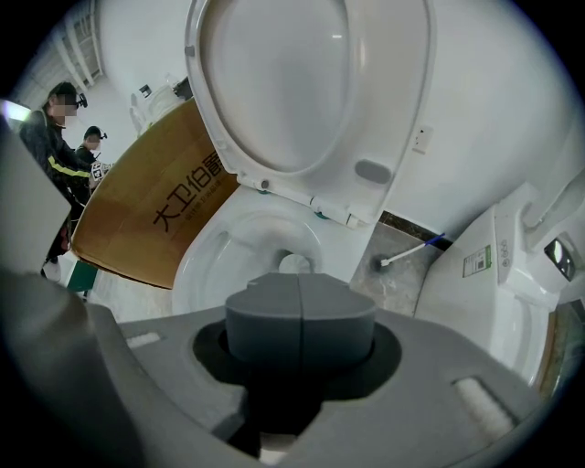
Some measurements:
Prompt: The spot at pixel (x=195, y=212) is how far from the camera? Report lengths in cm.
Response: 45.4 centimetres

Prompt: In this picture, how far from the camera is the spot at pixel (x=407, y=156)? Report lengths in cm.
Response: 9.8 centimetres

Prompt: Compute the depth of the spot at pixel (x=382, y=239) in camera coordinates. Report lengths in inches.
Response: 23.8 inches

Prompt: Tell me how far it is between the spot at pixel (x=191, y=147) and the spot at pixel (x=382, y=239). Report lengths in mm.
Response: 868 millimetres

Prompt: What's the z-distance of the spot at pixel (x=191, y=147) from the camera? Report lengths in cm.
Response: 34.9 centimetres

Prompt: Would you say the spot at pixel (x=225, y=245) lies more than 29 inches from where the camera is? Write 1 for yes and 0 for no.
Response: 0

